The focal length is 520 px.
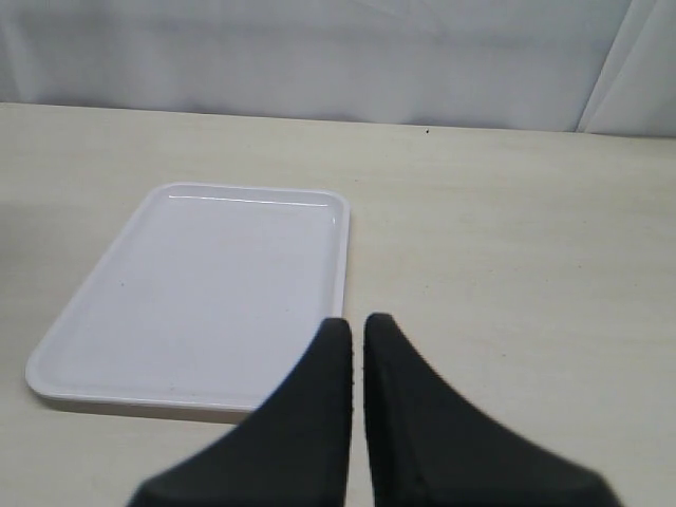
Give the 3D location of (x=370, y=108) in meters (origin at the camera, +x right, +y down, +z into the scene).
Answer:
(0.043, -0.160, 0.670)

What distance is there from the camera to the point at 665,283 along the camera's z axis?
42.6 cm

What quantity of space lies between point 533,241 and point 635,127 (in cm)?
29.5

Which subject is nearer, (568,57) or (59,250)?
(59,250)

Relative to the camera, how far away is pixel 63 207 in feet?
1.596

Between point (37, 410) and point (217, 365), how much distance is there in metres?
0.105

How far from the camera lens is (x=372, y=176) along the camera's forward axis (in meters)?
0.554

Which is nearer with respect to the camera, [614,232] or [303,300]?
[303,300]

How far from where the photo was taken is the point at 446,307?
1.289ft

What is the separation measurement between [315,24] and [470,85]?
7.90 inches

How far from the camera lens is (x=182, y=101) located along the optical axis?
0.691 metres

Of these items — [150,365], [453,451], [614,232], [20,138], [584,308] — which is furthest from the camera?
[20,138]

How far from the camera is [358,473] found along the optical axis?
0.953ft

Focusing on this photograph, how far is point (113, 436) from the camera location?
0.982ft

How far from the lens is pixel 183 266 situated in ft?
1.380

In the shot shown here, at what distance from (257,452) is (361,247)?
1.277 feet

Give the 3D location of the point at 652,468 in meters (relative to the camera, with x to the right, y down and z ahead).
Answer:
(0.177, 0.132, 0.293)

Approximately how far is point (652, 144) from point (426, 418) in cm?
69.5

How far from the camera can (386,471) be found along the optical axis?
0.260 feet

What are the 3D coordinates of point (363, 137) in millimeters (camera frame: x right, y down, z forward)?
(33, -116, 634)

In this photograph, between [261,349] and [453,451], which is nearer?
[453,451]

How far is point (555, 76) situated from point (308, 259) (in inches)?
15.71

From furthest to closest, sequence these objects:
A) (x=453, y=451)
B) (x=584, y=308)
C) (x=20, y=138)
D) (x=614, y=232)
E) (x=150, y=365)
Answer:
1. (x=20, y=138)
2. (x=614, y=232)
3. (x=584, y=308)
4. (x=150, y=365)
5. (x=453, y=451)
